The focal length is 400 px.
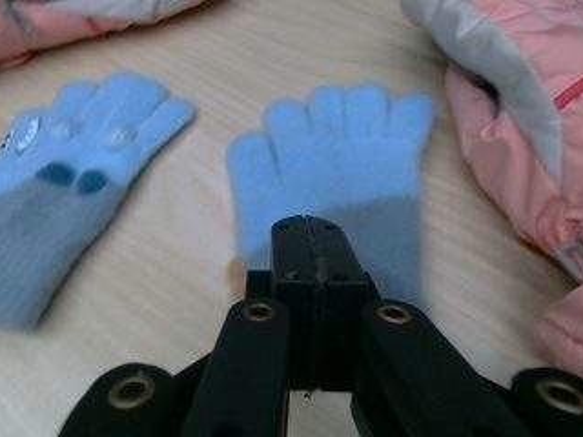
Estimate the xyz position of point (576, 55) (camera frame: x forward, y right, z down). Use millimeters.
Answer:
(130, 89, -51)

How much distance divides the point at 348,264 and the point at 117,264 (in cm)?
10.7

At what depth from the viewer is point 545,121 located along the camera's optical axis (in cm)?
12.8

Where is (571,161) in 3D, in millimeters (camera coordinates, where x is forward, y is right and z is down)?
(124, 83, -17)

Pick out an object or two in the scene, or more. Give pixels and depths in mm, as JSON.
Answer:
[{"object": "plain blue glove", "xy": [334, 172], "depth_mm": 166}]

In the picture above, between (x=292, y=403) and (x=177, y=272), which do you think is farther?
(x=177, y=272)

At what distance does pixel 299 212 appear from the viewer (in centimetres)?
15.6

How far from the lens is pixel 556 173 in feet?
0.42

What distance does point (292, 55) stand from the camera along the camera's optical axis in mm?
213

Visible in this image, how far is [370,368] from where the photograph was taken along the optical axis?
0.07m

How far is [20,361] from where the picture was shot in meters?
0.13

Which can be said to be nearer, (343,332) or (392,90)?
(343,332)

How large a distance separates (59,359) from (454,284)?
14.4 cm

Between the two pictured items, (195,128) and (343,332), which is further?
(195,128)

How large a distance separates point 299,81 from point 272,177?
0.07 m

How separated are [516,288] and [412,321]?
97 mm

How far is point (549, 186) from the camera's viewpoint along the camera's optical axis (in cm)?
12.9

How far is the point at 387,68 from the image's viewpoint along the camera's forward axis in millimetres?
206
